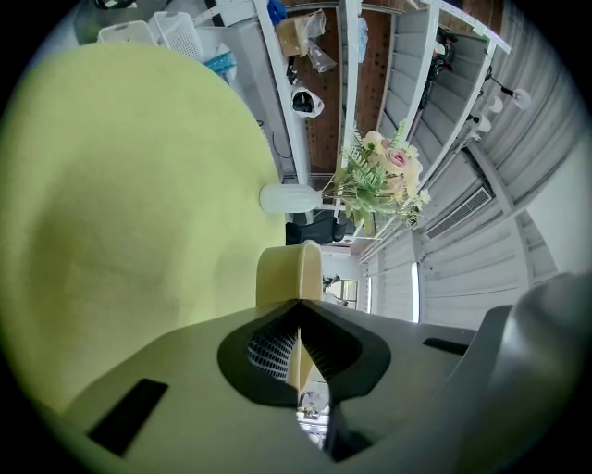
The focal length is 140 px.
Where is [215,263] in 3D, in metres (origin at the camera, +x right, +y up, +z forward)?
(-0.114, -0.040, 0.179)

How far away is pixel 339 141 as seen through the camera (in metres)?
1.586

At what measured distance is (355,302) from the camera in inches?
186.15

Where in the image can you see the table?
(139, 204)

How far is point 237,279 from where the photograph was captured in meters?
0.230

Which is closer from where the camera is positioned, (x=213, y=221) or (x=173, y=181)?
(x=173, y=181)

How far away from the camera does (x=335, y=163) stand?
1965mm

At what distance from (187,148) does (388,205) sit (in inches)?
11.50

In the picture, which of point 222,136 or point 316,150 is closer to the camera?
point 222,136

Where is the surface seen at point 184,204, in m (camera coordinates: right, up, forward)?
(-0.121, 0.033, 0.125)

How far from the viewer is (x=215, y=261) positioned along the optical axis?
0.588 ft

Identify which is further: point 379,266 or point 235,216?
point 379,266

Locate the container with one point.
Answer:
[277, 274]

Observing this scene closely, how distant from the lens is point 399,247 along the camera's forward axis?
3.433 meters

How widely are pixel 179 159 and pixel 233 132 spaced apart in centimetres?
11.2

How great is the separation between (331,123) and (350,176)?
67.58 inches

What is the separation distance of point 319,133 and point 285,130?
43.4 centimetres

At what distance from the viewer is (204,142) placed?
13.6 centimetres

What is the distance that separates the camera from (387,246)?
4217 mm
